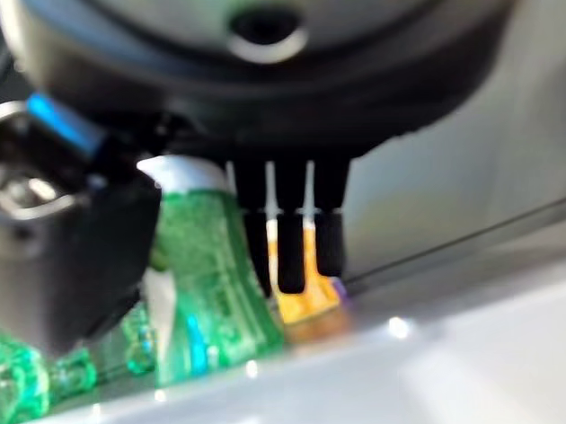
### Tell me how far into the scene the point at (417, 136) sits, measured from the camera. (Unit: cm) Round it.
Its depth is about 24 centimeters.

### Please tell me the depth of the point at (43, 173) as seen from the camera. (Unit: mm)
It's roughly 42 millimeters from the lens.

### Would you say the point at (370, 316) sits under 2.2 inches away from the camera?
nope

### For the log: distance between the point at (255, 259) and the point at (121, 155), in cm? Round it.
Close to 6 centimeters.

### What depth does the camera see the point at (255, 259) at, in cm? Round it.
The camera is 10 centimeters from the point at (255, 259).

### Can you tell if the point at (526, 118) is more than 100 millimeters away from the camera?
yep

